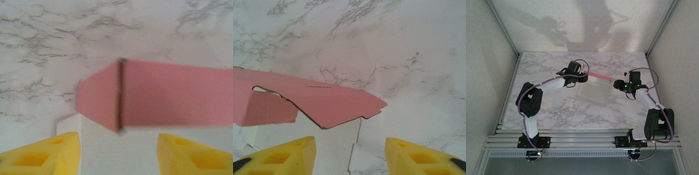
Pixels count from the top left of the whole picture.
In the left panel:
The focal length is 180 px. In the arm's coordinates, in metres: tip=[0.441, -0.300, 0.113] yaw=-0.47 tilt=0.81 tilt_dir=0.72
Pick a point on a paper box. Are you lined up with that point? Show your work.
Paper box: pixel (122, 161)
Where the gripper would land, going straight down: (83, 134)
Error right in the image ~ 0.043 m
Error up in the image ~ -0.027 m
Image right, in the arm's axes = (cos(yaw), sin(yaw)) = (cos(-0.47), sin(-0.47)) = (0.892, -0.453)
Image up, in the arm's axes = (-sin(yaw), cos(yaw)) = (0.453, 0.892)
Move = error right * image right + error up * image up = 0.043 * (0.892, -0.453) + (-0.027) * (0.453, 0.892) = (0.026, -0.044) m
Goal = tip + move = (0.441, -0.300) + (0.026, -0.044) = (0.467, -0.344) m
Length of the move = sqrt(0.026**2 + (-0.044)**2) = 0.051 m
Lined up (within 0.02 m)? 0.051 >= 0.02, so no
